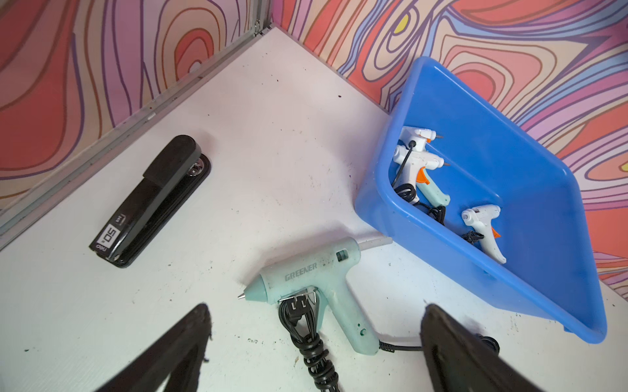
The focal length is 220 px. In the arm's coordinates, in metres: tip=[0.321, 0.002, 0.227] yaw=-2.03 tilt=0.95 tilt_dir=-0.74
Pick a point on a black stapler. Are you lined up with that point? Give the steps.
Black stapler: pixel (180, 168)
Going straight down, the gripper lands at: (255, 306)
Offset right in the image ~ -0.105 m
Offset up in the image ~ 0.136 m
Image right, in the arm's axes = (cos(yaw), sin(yaw)) = (cos(-2.03), sin(-2.03)) = (-0.443, -0.896)
Image up, in the arm's axes = (-sin(yaw), cos(yaw)) = (0.896, -0.443)
Move = offset right * image right + offset up * image up = -0.105 * (-0.443, -0.896) + 0.136 * (0.896, -0.443) = (0.168, 0.034) m
Target = tip + move = (0.321, 0.002) + (0.168, 0.034) = (0.489, 0.036) m
Length of the move = sqrt(0.168**2 + 0.034**2) = 0.171 m
Lined up (within 0.02 m)? 0.171 >= 0.02, so no
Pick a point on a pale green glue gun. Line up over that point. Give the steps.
Pale green glue gun: pixel (315, 271)
Going straight down, the gripper lands at: (255, 306)
Offset right in the image ~ 0.067 m
Offset up in the image ~ 0.038 m
Image right, in the arm's axes = (cos(yaw), sin(yaw)) = (cos(-2.03), sin(-2.03)) = (-0.443, -0.896)
Image up, in the arm's axes = (-sin(yaw), cos(yaw)) = (0.896, -0.443)
Move = offset right * image right + offset up * image up = 0.067 * (-0.443, -0.896) + 0.038 * (0.896, -0.443) = (0.004, -0.077) m
Target = tip + move = (0.321, 0.002) + (0.004, -0.077) = (0.325, -0.075) m
Length of the move = sqrt(0.004**2 + (-0.077)**2) = 0.077 m
Already lined up (within 0.02 m)? 0.077 >= 0.02, so no
